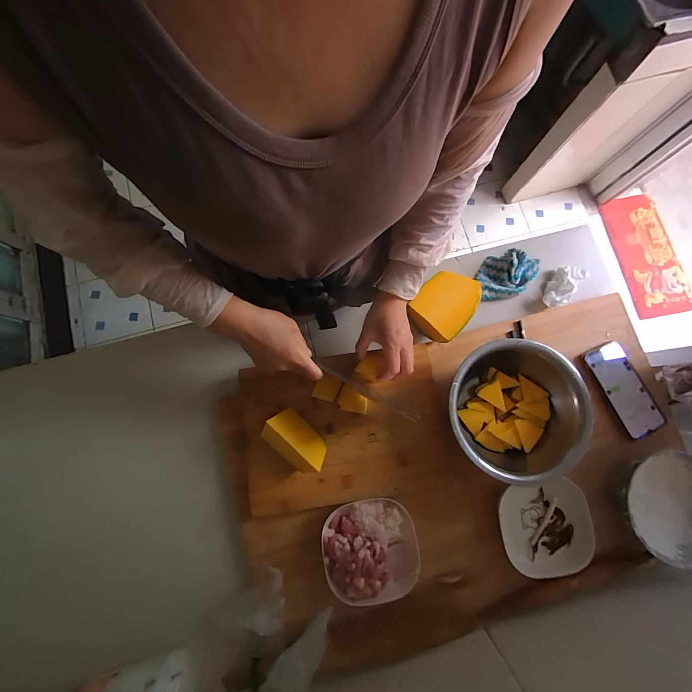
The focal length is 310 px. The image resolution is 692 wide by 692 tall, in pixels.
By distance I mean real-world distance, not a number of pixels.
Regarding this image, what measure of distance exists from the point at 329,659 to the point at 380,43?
0.711 m

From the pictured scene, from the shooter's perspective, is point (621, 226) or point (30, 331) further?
point (621, 226)

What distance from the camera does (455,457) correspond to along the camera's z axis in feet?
1.666

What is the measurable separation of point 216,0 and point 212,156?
7.2 centimetres

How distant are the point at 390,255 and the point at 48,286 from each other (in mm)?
1594

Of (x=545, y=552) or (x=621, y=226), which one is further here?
(x=621, y=226)

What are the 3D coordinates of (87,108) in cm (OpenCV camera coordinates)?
(-14.2, -13.0, 16.8)

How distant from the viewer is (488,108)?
27.1 cm

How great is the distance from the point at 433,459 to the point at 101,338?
152.2 cm

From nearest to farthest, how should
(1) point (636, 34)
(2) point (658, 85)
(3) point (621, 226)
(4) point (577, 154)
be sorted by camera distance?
(1) point (636, 34) < (2) point (658, 85) < (4) point (577, 154) < (3) point (621, 226)

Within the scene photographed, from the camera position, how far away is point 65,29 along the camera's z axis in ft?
0.459

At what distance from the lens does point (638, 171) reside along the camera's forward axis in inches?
51.05

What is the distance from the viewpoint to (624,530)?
1.626 feet

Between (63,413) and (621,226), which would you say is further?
(621,226)

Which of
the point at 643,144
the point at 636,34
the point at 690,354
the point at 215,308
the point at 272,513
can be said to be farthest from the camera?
the point at 643,144

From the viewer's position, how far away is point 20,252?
124.4 centimetres

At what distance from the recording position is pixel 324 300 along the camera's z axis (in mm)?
461

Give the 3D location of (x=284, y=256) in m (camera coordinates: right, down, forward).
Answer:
(-0.062, -0.089, 0.306)

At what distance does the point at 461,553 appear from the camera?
48.3cm

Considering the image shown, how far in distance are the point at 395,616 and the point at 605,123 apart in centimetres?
180.9

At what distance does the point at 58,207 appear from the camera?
24.7cm

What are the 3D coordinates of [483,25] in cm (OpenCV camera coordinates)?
(8.3, -19.3, 18.5)

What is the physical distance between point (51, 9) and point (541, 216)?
180.8 centimetres
